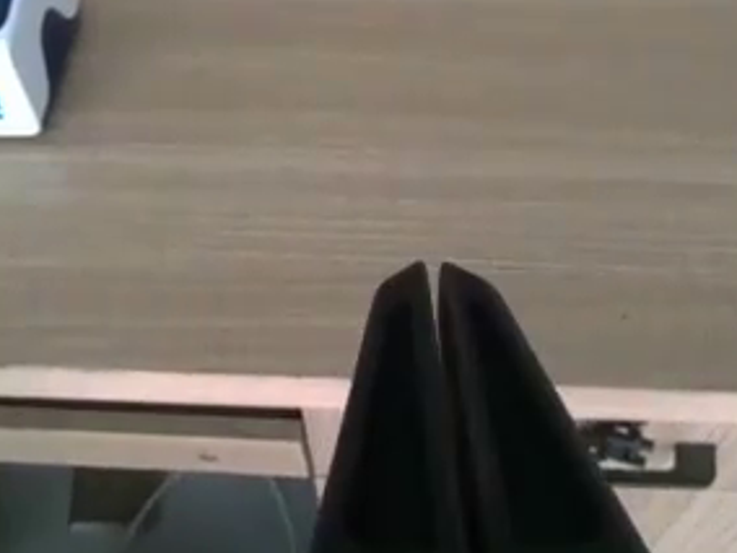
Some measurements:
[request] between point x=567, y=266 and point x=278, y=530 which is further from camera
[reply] point x=278, y=530
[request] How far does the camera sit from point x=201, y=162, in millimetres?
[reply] 457
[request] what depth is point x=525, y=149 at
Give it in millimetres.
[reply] 464
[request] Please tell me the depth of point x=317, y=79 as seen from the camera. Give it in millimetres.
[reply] 496
